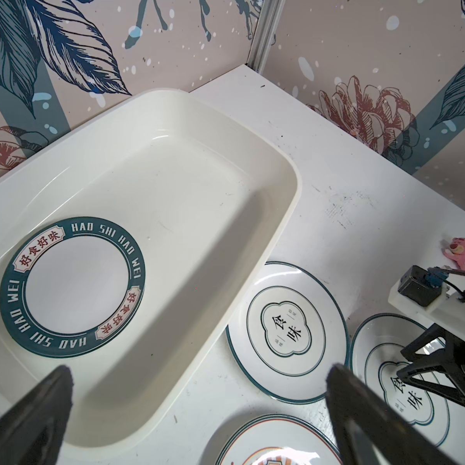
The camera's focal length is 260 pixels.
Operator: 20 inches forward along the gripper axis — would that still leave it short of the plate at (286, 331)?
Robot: no
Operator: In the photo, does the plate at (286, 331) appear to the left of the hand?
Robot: no
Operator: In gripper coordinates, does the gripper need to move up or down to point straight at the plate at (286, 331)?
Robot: down
